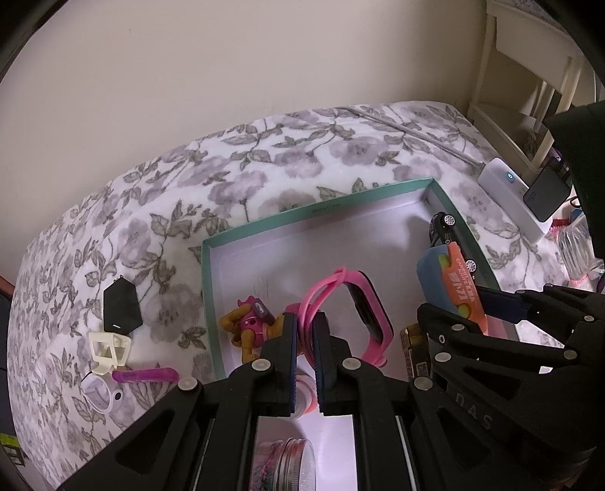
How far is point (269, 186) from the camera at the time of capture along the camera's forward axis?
0.259 m

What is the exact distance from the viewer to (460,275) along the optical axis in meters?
0.132

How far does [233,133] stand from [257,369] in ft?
1.160

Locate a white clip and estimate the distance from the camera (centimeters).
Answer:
[109, 348], 16.0 centimeters

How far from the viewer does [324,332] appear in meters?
0.096

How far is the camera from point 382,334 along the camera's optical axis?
0.381 feet

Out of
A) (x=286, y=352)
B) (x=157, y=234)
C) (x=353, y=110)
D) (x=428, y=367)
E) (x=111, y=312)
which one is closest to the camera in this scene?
(x=286, y=352)

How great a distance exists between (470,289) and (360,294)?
8.2 centimetres

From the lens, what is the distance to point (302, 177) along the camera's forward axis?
0.260 meters

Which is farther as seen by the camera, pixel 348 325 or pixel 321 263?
pixel 321 263

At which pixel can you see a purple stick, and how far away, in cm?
[145,375], 15.3 cm

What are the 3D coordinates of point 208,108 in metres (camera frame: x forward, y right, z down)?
(0.318, -0.153, -0.228)

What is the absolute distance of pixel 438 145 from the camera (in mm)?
268

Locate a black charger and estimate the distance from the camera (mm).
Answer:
(120, 306), 179 mm

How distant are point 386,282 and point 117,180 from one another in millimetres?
486

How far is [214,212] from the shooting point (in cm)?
25.2

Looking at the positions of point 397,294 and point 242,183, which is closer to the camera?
point 397,294

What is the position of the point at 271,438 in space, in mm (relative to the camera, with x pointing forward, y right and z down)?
(134, -24, 148)

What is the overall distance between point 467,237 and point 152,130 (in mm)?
479

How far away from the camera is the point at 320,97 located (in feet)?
1.109
